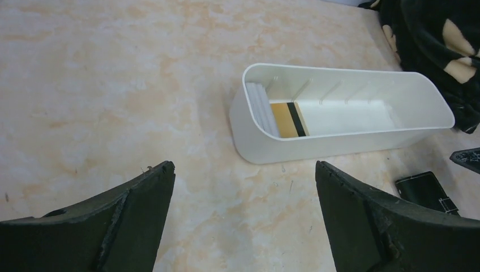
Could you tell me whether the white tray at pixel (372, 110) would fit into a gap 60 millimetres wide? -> nope
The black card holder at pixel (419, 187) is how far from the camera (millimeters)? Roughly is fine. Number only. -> 364
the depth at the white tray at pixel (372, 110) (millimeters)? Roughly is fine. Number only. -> 436
